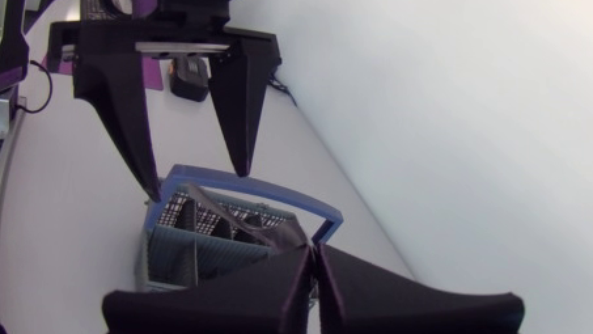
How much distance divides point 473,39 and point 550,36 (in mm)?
231

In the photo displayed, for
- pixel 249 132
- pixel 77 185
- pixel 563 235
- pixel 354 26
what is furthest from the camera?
pixel 354 26

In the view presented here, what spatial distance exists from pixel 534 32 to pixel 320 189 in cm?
73.6

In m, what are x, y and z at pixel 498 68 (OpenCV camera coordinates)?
(0.516, -0.260, 0.613)

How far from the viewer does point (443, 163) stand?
28.27 inches

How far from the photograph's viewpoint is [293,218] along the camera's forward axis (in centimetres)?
45.7

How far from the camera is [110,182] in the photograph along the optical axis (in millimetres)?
432

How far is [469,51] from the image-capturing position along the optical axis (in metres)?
0.673

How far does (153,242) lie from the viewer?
318mm

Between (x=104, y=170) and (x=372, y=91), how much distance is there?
77.7 cm

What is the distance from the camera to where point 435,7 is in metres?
0.747

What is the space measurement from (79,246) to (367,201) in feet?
2.502

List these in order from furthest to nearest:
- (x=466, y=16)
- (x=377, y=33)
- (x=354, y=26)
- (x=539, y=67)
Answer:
(x=354, y=26)
(x=377, y=33)
(x=466, y=16)
(x=539, y=67)

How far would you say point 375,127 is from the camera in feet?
2.900

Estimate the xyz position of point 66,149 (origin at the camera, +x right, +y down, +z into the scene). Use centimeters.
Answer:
(-40.8, -3.2, 41.0)

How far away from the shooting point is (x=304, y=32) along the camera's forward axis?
1166 millimetres

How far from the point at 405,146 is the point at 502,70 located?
0.353 m

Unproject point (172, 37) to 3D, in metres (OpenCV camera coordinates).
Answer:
(-0.071, -0.073, 0.147)

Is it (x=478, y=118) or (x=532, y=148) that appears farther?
(x=478, y=118)

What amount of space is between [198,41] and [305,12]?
46.37 inches

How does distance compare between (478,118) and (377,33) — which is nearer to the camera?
(478,118)

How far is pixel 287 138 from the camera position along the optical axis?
899mm
